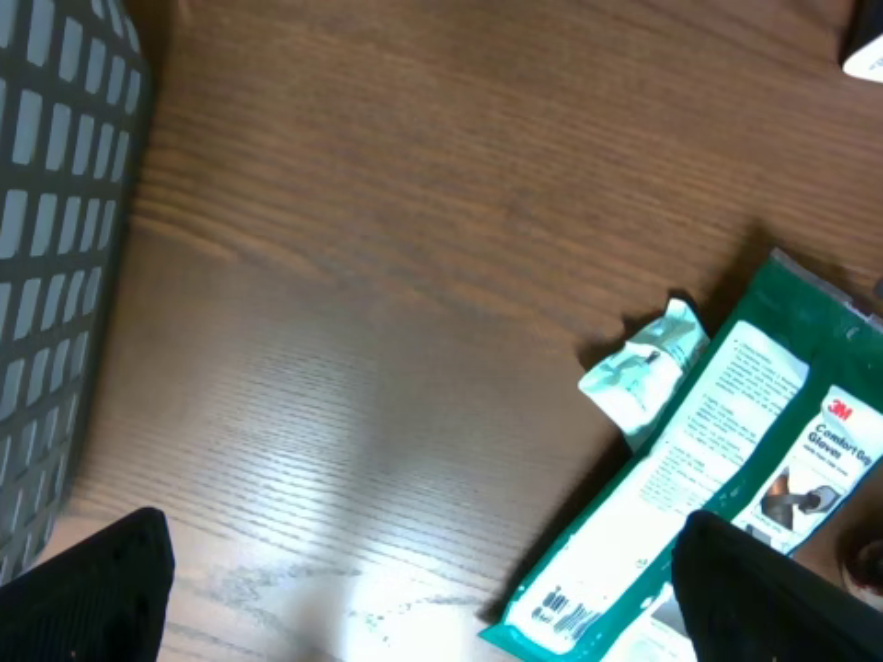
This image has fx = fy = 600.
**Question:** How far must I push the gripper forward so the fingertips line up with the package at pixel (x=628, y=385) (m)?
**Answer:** 0.235

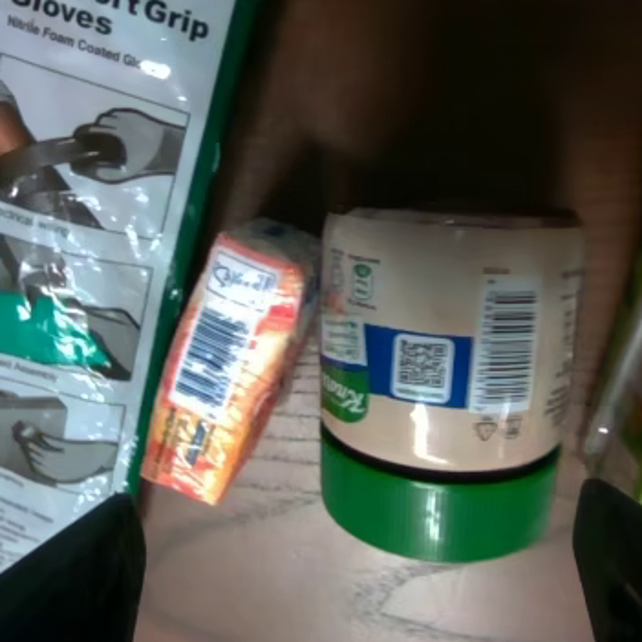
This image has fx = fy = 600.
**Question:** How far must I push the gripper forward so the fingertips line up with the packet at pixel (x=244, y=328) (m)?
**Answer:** 0.069

